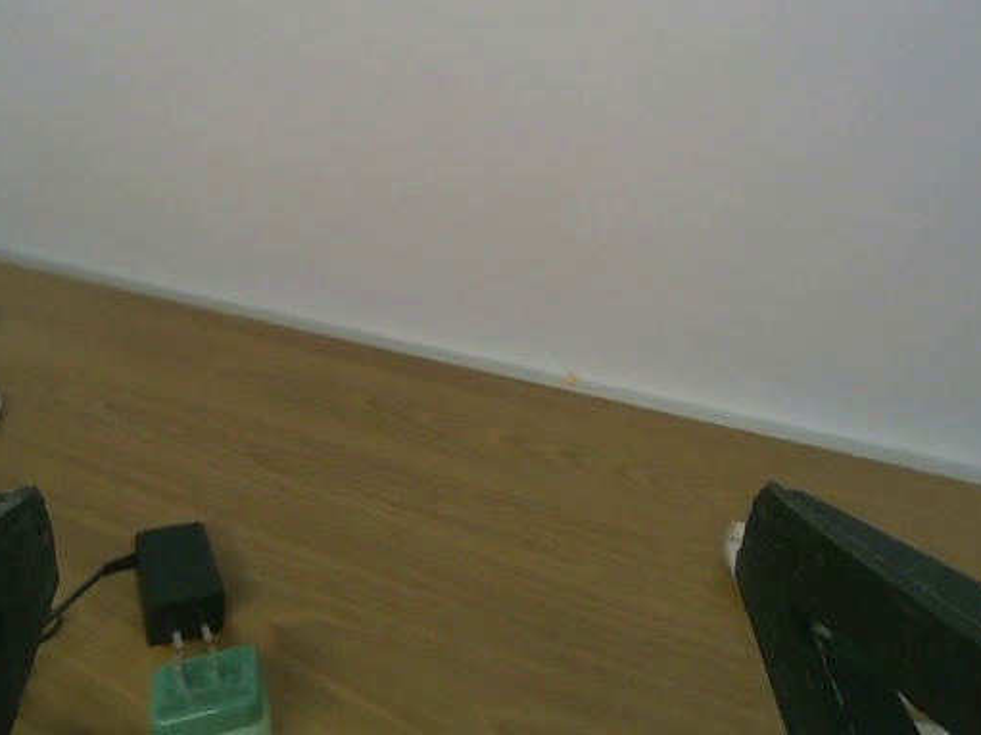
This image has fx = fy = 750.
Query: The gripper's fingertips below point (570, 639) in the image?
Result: no
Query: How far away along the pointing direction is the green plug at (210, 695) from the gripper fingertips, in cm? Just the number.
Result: 10.9
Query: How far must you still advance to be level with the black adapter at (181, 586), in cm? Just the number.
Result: 17.3
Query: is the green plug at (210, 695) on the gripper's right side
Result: no
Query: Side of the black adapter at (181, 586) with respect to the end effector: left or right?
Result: left
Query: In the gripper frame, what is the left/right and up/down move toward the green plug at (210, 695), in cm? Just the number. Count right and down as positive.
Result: -6.9, 19.1
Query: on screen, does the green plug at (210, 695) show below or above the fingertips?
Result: below
